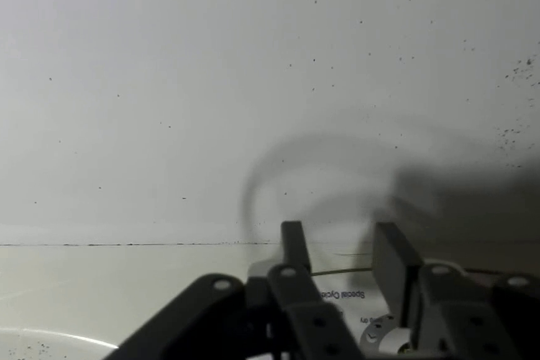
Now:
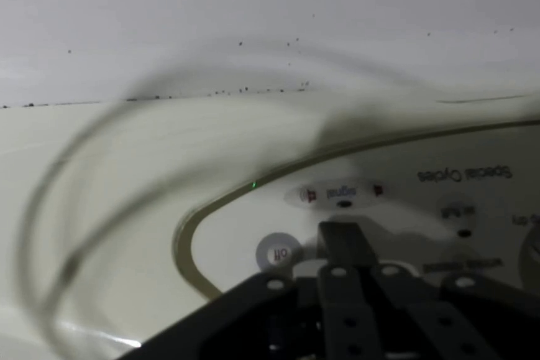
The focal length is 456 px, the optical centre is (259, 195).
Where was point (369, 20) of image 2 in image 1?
[299, 216]
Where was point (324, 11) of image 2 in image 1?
[277, 211]
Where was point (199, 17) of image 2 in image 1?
[218, 212]
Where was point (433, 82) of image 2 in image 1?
[333, 242]
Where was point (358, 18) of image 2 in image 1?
[293, 215]
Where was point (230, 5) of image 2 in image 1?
[232, 208]
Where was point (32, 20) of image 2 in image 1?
[140, 210]
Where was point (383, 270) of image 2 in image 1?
on the gripper
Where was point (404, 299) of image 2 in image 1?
on the gripper
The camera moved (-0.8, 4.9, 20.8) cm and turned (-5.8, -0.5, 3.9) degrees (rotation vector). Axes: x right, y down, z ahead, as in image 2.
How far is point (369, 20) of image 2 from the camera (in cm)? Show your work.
Match in image 1: (299, 216)
Lens distortion: small
Corrected for the turn = (299, 216) rotated by (5.8, 0.5, -3.9) degrees = (303, 167)
Disparity in y = 167 − 20 = 147 px
Pixels from centre = 167 − 195 = -28 px
Depth = (focal length × move down − pixels from centre × move ahead) / disparity = (456 × 4.9 − (-28) × 20.8) / 147 = (2234.4 − (-582.4)) / 147 = 2816.8 / 147 = 19.2 cm
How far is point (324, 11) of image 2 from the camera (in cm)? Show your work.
Match in image 1: (277, 211)
Lens distortion: small
Corrected for the turn = (277, 211) rotated by (5.8, 0.5, -3.9) degrees = (280, 163)
Disparity in y = 163 − 11 = 152 px
Pixels from centre = 163 − 195 = -32 px
Depth = (focal length × move down − pixels from centre × move ahead) / disparity = (456 × 4.9 − (-32) × 20.8) / 152 = (2234.4 − (-665.6)) / 152 = 2900 / 152 = 19.1 cm
